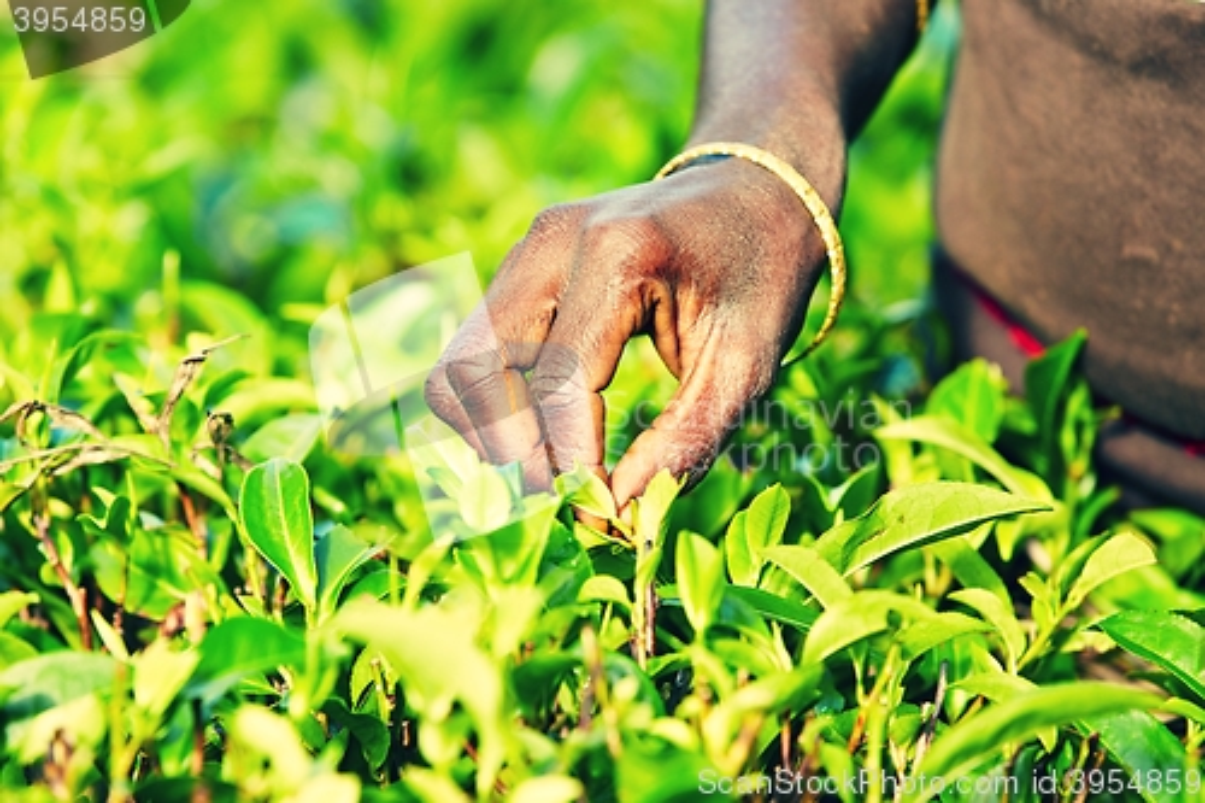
Tell me the distance from the camera to the green tea leaf at pixel (917, 522).
Depth: 54.6 centimetres.
distance camera point (449, 640)
Its depth is about 45.9 centimetres.
Is it the case that point (974, 302) is closer to the camera than point (285, 478)? True or false?
false
Is the separation between point (745, 387) and the camera under 20 centimetres? True or false?
false
Kindly provide the distance between the green tea leaf at pixel (917, 522) and point (974, 302).
My estimate is 27.8 centimetres.
